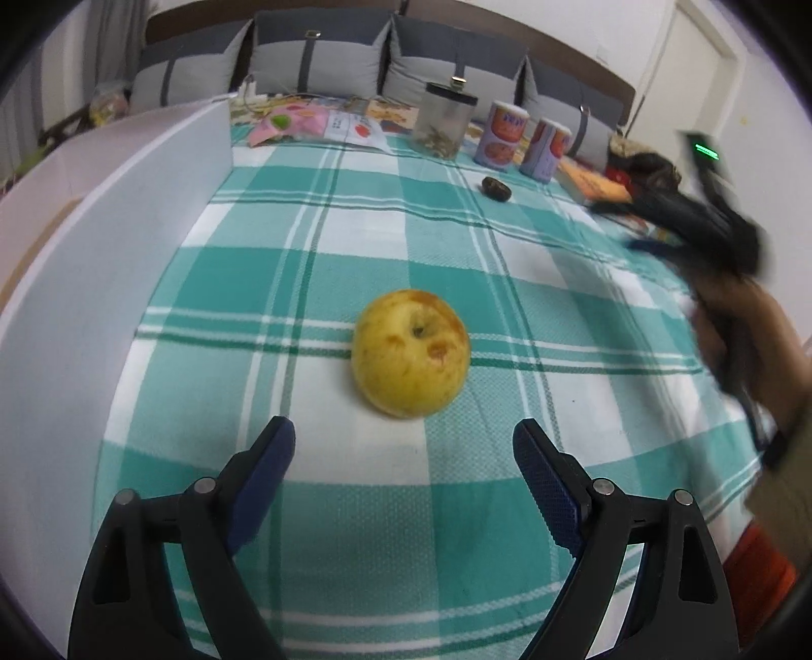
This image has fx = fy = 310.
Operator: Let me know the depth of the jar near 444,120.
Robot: Around 39.7 centimeters.
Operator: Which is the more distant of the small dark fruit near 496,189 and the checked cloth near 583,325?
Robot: I'd go with the small dark fruit.
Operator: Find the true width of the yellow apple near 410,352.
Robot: It measures about 6.1 centimeters.
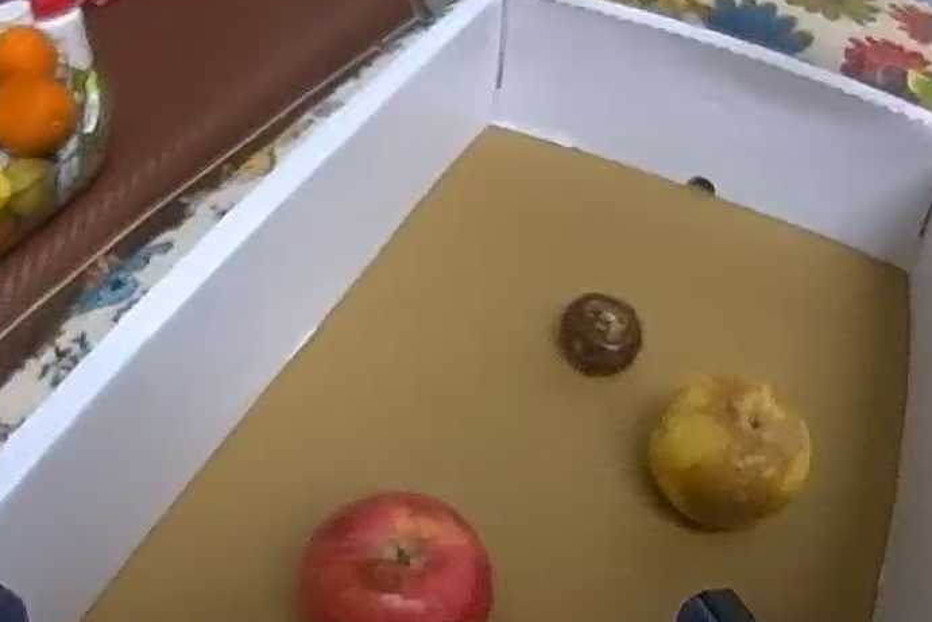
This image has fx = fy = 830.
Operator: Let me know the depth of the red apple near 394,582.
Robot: Around 26.6 centimeters.
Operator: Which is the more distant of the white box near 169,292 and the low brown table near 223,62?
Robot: I'd go with the low brown table.
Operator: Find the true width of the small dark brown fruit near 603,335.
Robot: It measures about 4.3 centimeters.
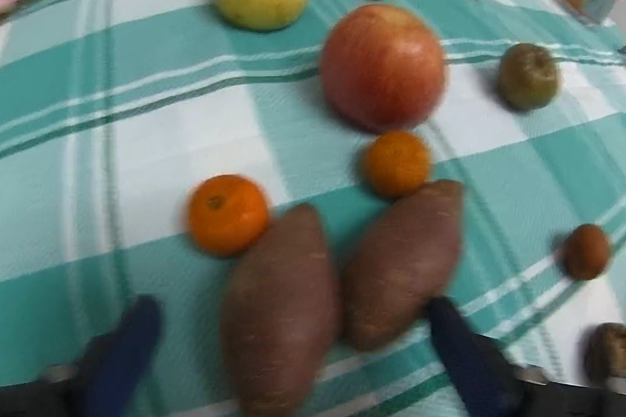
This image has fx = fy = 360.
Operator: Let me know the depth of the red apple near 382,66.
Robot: Around 14.8 centimeters.
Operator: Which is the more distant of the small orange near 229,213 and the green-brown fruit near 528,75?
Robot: I'd go with the green-brown fruit.
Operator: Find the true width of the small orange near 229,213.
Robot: It measures about 3.3 centimeters.
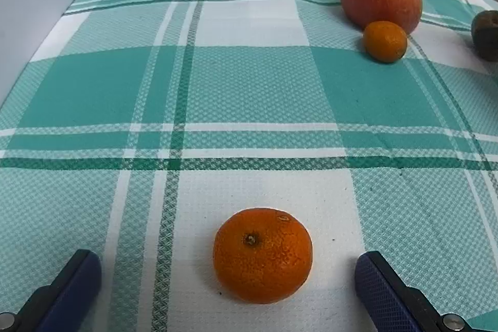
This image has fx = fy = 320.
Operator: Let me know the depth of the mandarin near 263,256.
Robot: Around 9.3 centimeters.
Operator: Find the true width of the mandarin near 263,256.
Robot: It measures about 3.2 centimeters.
